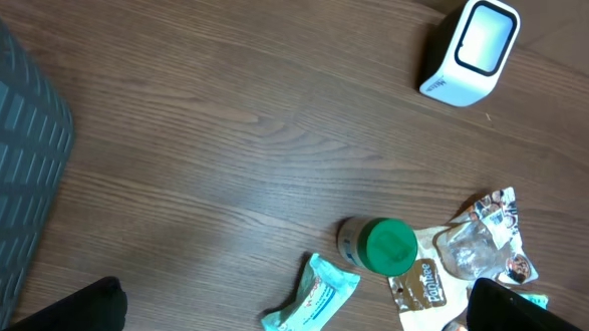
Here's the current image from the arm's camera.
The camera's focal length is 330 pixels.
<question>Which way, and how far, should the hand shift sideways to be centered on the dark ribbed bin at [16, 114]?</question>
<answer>19.7 cm left or so.</answer>
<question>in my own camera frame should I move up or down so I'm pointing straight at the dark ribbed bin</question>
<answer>I'd say up.</answer>
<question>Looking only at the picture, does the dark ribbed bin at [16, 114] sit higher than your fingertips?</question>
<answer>Yes.</answer>
